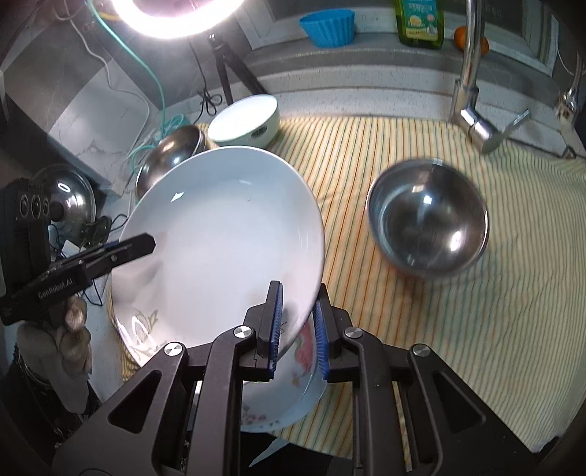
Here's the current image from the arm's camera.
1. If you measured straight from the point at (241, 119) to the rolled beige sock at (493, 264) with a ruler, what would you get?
The camera can't see the rolled beige sock from here.
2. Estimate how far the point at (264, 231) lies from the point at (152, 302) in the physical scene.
about 0.102 m
